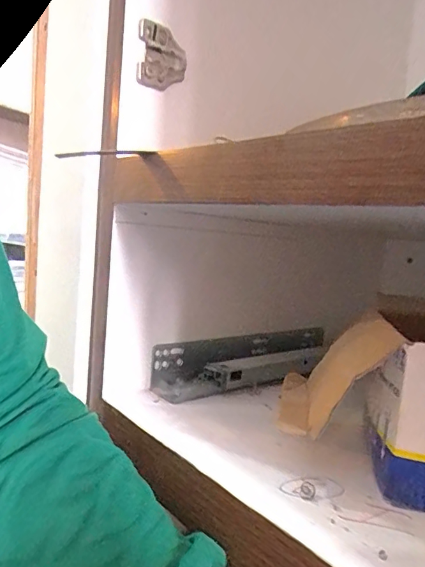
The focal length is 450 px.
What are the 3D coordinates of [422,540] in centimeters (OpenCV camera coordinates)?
(11.7, 14.3, 25.2)

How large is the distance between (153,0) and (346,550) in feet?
1.426

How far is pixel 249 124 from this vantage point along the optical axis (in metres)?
0.415

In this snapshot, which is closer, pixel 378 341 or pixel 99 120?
pixel 378 341

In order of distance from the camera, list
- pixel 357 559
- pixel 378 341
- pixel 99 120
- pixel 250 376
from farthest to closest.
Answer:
pixel 250 376 > pixel 99 120 > pixel 378 341 > pixel 357 559

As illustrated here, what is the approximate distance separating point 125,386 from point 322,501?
0.210 meters

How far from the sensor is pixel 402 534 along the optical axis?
0.255 m

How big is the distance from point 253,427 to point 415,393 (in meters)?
0.149

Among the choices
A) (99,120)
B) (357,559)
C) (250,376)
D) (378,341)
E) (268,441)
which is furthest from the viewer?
(250,376)

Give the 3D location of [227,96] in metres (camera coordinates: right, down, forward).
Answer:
(0.014, -0.178, 0.430)

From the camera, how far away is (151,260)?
0.444 meters

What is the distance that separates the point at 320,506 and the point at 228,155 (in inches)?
8.87

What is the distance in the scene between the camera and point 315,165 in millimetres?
235

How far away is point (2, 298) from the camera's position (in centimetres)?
30.8

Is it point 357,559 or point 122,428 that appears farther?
point 122,428

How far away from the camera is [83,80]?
0.426 meters

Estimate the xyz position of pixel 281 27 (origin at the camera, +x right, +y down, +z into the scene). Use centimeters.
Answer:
(5.1, -19.0, 33.7)

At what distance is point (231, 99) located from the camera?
1.400 ft

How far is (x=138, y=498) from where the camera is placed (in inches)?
11.90

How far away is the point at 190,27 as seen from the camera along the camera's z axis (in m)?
0.457

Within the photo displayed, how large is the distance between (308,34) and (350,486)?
30.0cm

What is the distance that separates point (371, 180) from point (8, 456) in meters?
0.277

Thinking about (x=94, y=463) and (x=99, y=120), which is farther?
(x=99, y=120)
